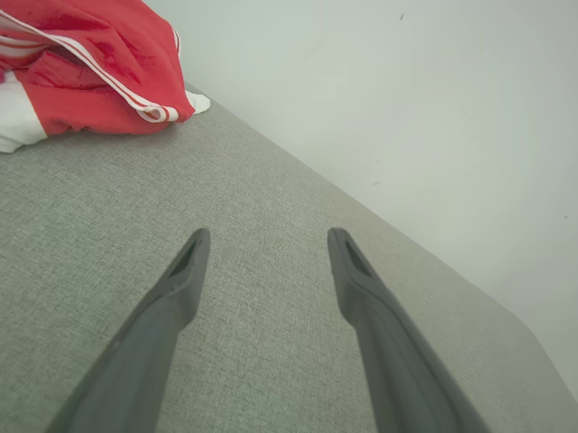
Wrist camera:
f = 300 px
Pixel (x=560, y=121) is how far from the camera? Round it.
That's 58cm.
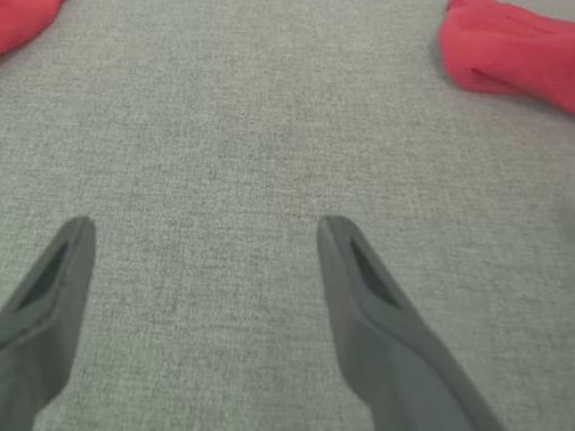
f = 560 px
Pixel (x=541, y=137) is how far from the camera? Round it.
That's 24cm.
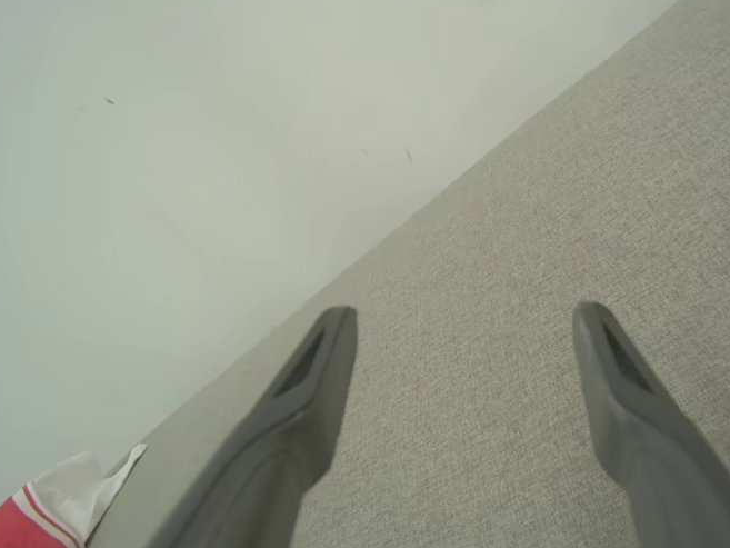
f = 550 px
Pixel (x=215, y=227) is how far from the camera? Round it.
That's 71cm.
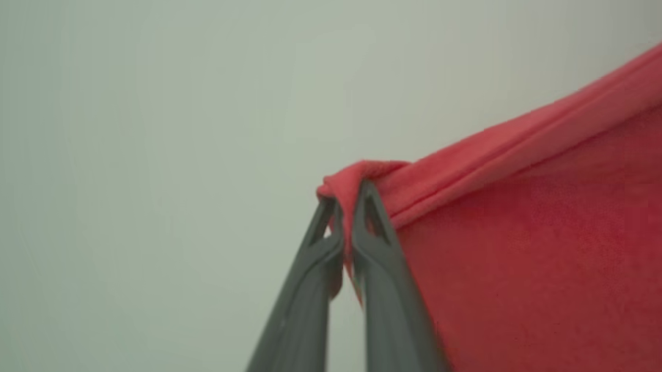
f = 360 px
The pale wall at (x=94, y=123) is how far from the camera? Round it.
That's 41cm.
